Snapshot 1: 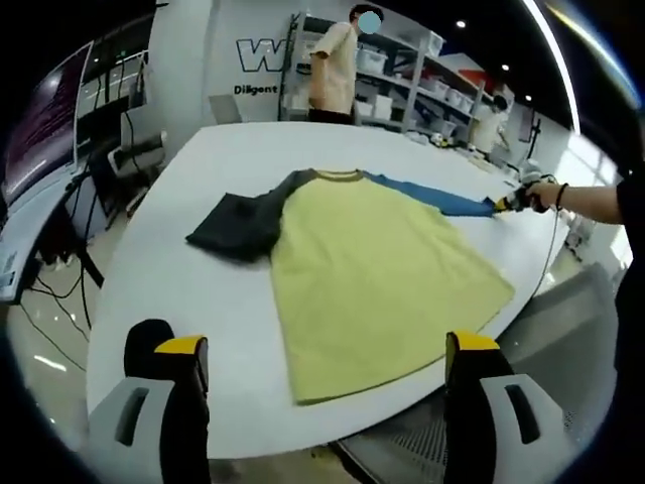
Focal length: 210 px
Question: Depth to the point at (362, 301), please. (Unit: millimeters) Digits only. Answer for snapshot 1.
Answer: 229

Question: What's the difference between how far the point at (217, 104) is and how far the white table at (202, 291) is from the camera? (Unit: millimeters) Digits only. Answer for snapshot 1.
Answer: 1219

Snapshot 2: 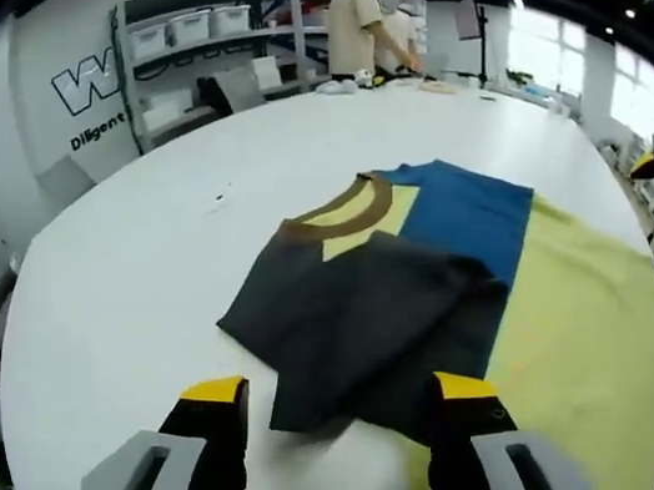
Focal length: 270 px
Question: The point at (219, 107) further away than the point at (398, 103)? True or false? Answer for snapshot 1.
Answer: false

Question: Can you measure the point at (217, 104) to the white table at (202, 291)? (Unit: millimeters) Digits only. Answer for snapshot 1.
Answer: 1961

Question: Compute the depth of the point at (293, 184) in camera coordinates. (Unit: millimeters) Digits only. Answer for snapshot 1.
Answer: 401

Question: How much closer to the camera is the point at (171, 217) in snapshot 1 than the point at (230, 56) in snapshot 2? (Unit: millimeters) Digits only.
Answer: 1778

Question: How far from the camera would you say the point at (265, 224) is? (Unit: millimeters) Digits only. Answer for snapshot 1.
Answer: 291

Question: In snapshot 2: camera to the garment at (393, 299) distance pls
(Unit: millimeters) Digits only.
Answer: 171

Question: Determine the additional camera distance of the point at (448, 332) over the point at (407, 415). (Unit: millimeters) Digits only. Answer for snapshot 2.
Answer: 37

